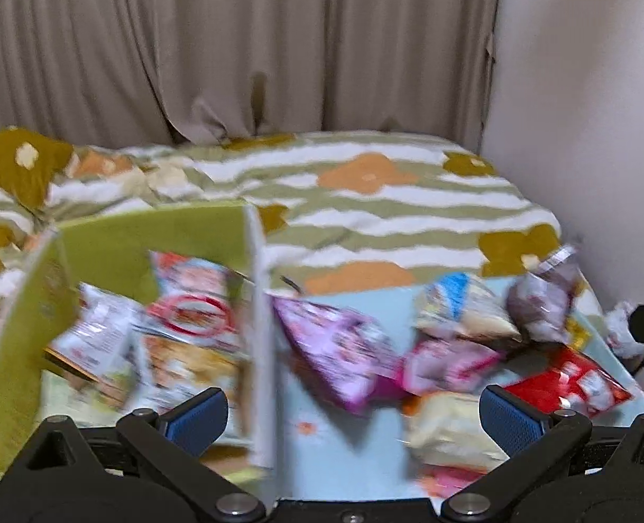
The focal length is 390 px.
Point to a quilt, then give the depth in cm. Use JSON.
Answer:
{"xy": [392, 198], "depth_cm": 103.9}

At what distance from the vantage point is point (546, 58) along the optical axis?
103.5 cm

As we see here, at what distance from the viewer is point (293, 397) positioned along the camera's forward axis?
0.374 meters

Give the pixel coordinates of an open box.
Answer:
(16, 356)

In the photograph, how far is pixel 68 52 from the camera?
1.084 m

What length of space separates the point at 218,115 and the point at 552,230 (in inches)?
45.51

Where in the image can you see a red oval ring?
(190,311)

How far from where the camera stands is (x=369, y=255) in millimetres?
870

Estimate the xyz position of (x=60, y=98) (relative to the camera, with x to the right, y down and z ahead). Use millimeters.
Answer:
(-1020, -654, 1189)

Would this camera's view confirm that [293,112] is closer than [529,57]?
No

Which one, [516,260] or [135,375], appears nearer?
[135,375]

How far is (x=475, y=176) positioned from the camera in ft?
3.805

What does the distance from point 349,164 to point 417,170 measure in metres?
0.209

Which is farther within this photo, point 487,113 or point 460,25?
point 487,113

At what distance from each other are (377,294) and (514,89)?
1209 mm

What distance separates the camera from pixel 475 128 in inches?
59.26

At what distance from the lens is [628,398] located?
0.962 feet

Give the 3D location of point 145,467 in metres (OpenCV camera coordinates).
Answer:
(-0.041, 0.045, 0.074)

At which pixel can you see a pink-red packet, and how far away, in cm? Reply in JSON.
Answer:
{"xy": [186, 273], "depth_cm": 38.8}

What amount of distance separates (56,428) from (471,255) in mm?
885

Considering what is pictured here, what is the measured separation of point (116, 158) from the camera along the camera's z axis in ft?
3.899
